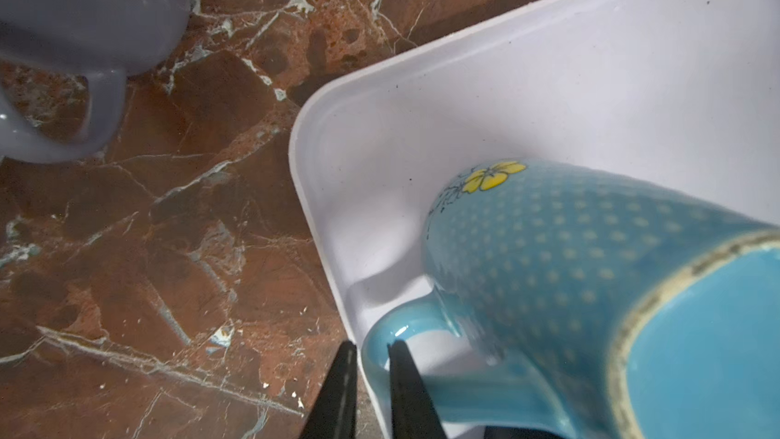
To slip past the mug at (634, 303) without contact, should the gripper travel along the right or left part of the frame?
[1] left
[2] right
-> [1] left
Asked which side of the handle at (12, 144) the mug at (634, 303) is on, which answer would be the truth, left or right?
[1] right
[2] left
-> [1] right
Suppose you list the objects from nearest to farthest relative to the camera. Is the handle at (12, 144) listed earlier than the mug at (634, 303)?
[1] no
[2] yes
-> [1] no
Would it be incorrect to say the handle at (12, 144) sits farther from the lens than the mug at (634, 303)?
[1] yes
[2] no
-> [2] no
